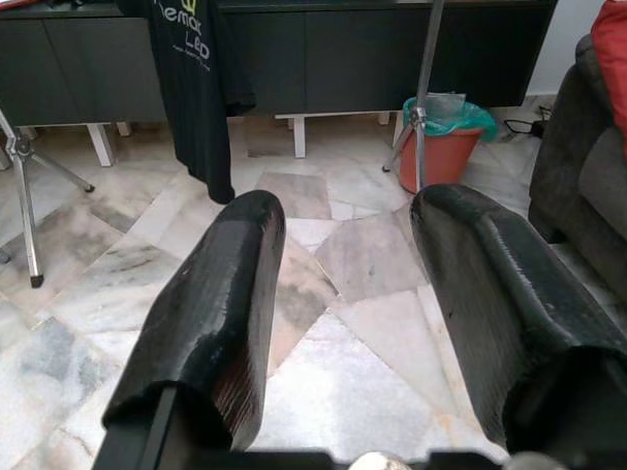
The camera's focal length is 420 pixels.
checking depth order, pixel (342, 432) or pixel (559, 225) nearer the camera?

pixel (342, 432)

which one is more distant pixel (559, 211) or pixel (614, 255)

Pixel (559, 211) is further away.

distance camera pixel (239, 188)

50.0 in.

Taking pixel (130, 280) as the closer one, how much farther is pixel (451, 90)?

9.6 in behind.

For the log: distance between pixel (451, 90) and pixel (342, 432)?

Looks like 39.8 in.

